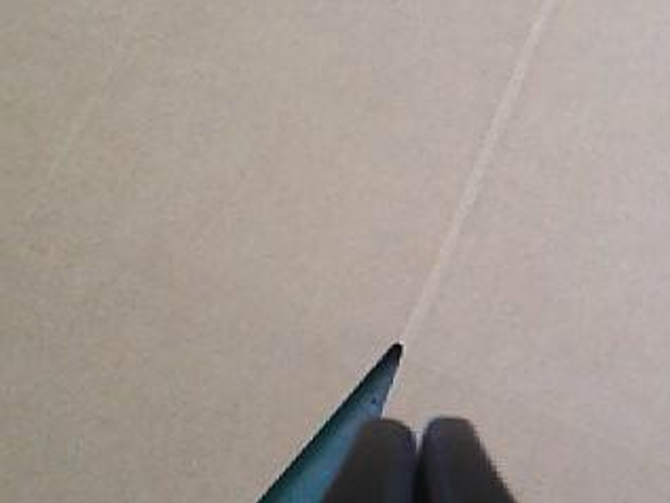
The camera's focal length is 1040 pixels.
Looking at this photo, what's the depth of the notch near [389, 360]? Round it. 30 centimetres
distance camera the box near [261, 79]
Round it. 32 centimetres
Please tell me the depth of point [419, 100] as seen from the camera. Round it. 31 centimetres
Tell me how far it is between point [108, 191] and the notch near [389, 360]. Round it. 10 centimetres
Say how far point [339, 440] is from the box near [261, 79]. Round it. 11 centimetres
what depth is point [362, 41] at
Round it. 32 centimetres
